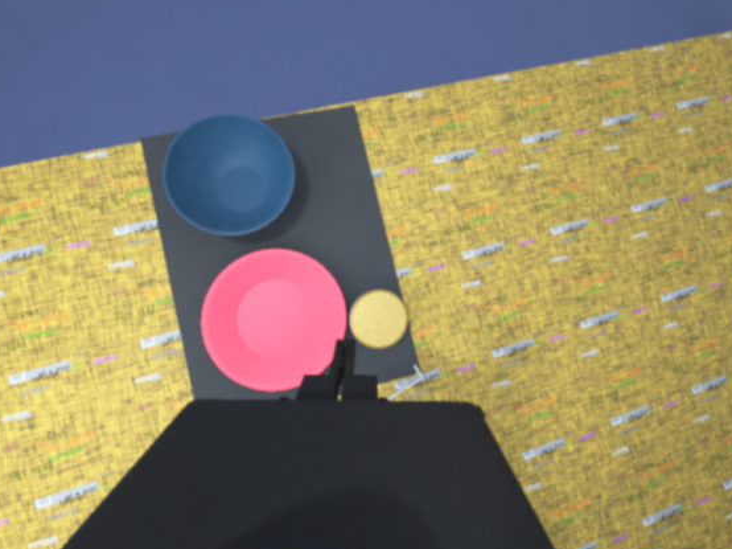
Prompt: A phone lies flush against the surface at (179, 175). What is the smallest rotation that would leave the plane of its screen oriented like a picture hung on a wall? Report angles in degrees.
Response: 28

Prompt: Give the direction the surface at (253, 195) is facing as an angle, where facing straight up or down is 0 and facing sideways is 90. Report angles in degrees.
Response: 0

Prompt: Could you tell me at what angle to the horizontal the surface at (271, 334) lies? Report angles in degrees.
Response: 0

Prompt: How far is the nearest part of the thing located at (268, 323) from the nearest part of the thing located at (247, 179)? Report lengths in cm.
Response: 3

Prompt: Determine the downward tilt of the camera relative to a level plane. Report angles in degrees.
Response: 81

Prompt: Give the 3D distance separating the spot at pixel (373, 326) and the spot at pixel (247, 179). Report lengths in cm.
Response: 29

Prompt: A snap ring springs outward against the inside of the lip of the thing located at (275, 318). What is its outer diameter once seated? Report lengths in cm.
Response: 19

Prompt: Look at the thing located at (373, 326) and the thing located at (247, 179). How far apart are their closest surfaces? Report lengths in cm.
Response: 16

